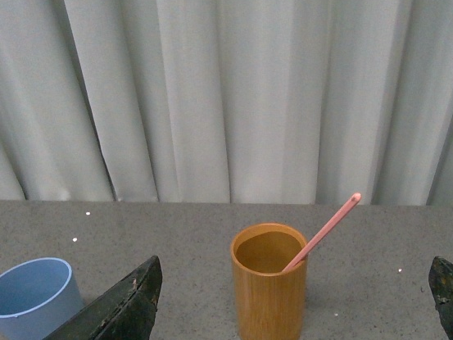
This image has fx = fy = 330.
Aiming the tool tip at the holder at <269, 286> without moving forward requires 0 cm to the left and 17 cm down.
